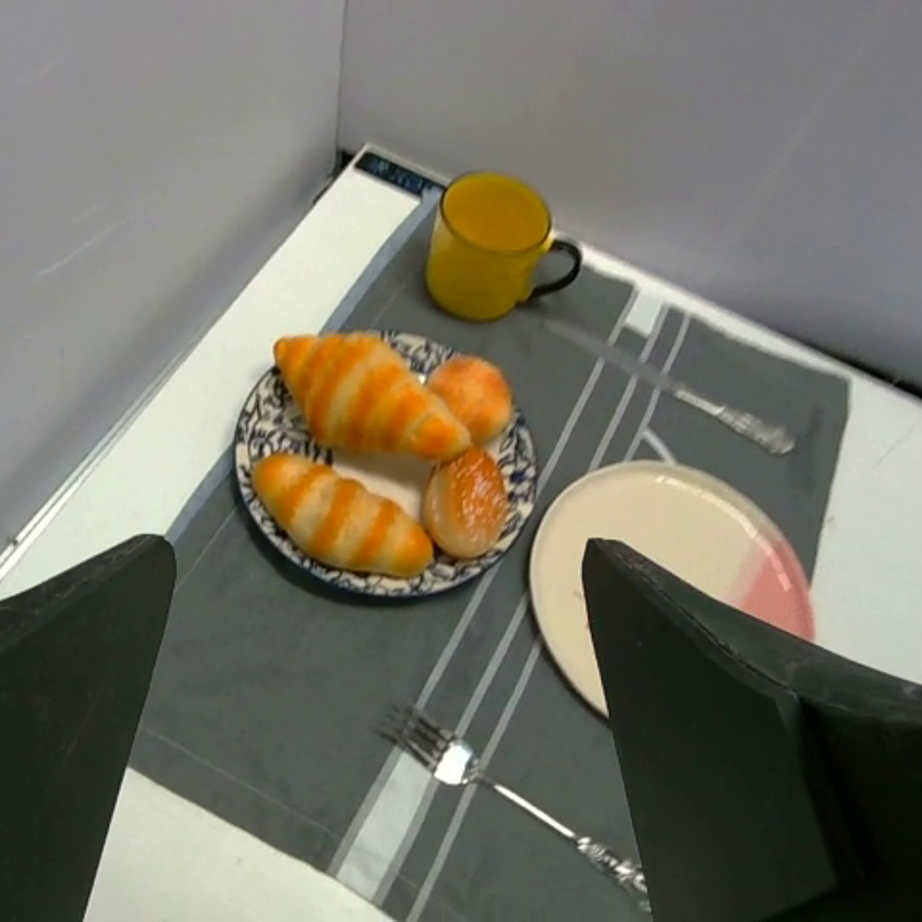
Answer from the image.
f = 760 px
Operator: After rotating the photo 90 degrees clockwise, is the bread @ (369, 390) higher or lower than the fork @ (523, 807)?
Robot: higher
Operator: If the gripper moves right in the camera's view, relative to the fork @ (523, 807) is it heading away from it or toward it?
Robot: toward it
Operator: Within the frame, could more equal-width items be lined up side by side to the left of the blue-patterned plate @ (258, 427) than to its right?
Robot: no
